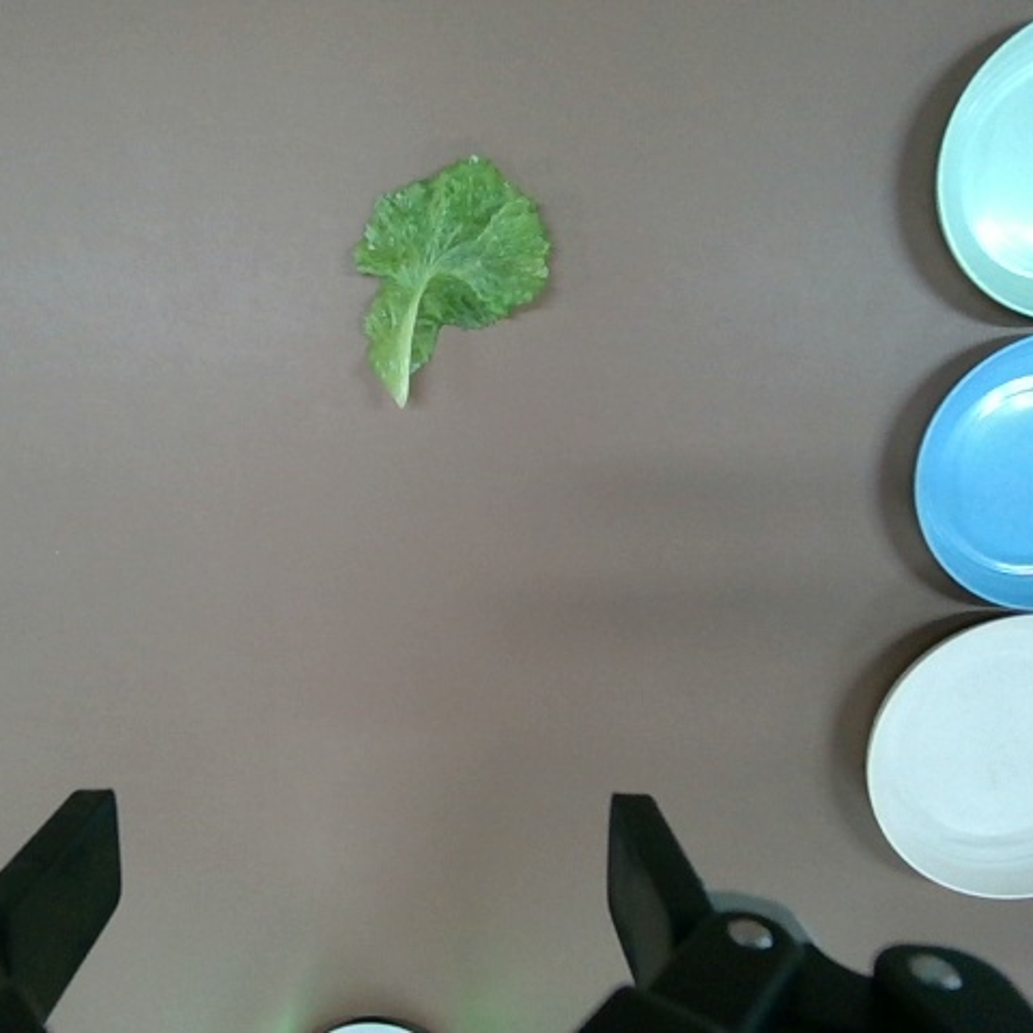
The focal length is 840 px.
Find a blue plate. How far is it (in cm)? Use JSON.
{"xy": [1008, 450], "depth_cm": 58.7}
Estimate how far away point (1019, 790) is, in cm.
63.5
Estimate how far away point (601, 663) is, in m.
0.637
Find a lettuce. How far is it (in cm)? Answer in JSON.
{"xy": [455, 246], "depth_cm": 56.7}
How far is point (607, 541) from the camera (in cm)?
62.0
